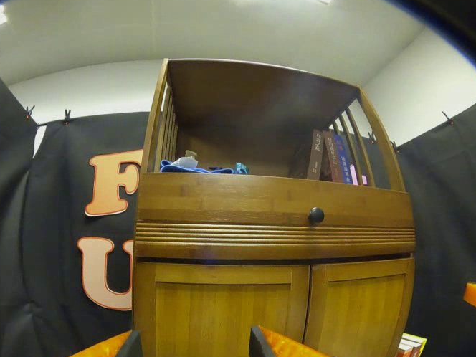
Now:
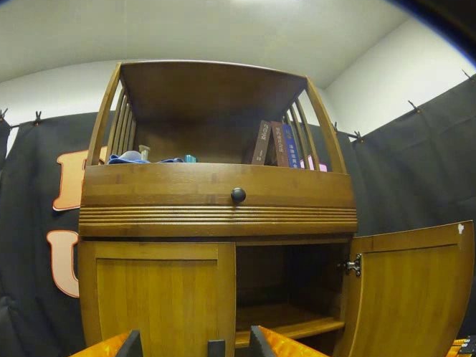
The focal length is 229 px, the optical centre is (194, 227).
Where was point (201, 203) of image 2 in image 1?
[277, 223]
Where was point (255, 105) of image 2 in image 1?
[305, 112]
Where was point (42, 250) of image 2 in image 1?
[71, 256]
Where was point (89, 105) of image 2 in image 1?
[122, 105]
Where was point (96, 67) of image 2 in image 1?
[126, 66]
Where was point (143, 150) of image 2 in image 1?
[191, 156]
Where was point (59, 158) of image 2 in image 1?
[92, 160]
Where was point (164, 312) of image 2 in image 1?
[230, 339]
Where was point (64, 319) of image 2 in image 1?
[93, 329]
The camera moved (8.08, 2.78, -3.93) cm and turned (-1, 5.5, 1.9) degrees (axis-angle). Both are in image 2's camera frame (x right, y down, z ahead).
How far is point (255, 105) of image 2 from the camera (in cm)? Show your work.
Same point in image 1: (305, 112)
Lens distortion: too large to triangulate
Estimated depth ~ 70.1 cm
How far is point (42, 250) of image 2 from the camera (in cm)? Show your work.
Same point in image 1: (71, 256)
Lens distortion: too large to triangulate
Estimated depth ~ 81.4 cm
